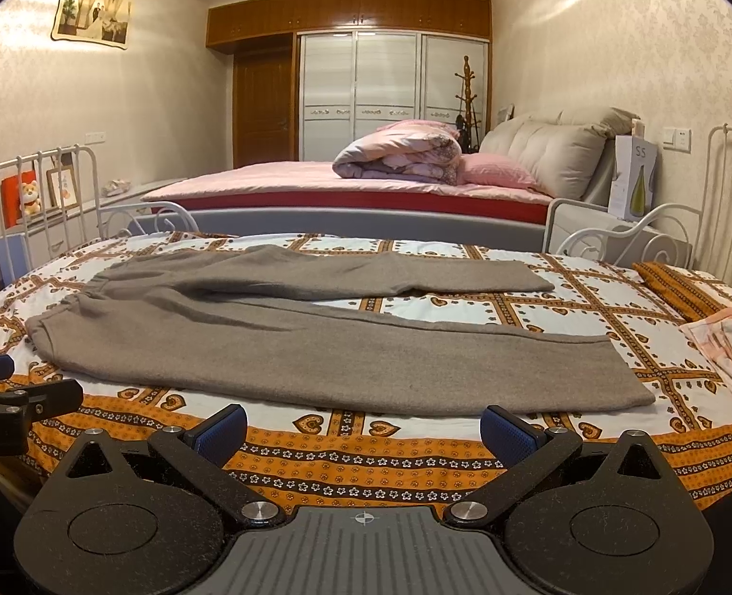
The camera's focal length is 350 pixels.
**Question:** In this image, is the spot at pixel (479, 34) over 2 m away from the camera? Yes or no?
**Answer:** yes

**Question:** From the camera, how far is the spot at pixel (608, 131)? (in m) No need to be exact.
**Answer:** approx. 1.1 m

**Question:** How far is the spot at pixel (209, 118) away from the spot at pixel (479, 34)? (in m) No need to be exact.
**Answer:** approx. 3.4 m

